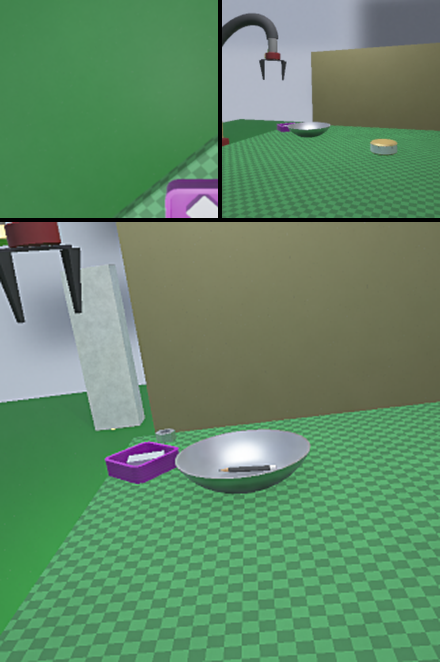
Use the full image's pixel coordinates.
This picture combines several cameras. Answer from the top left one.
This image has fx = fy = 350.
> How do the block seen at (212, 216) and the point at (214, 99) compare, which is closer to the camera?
the block seen at (212, 216)
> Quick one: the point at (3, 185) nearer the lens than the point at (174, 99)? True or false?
false
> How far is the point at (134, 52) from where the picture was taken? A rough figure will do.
1085 mm
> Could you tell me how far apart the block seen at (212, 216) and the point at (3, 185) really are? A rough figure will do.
1035 mm
